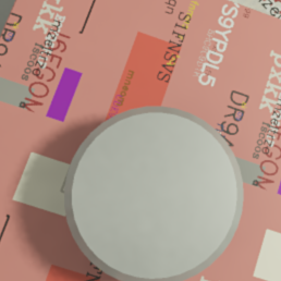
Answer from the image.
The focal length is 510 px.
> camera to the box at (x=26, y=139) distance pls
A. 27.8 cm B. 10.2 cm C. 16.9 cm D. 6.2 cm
A.
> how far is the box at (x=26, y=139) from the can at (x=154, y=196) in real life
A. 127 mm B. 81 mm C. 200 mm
B.
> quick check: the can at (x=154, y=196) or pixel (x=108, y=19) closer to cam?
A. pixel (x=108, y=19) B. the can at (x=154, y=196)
B.
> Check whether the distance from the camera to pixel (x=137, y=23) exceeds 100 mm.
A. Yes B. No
A.
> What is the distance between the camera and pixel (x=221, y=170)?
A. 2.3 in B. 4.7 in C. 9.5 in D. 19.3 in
C.
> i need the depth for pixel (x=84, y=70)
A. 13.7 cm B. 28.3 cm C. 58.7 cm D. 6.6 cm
B.
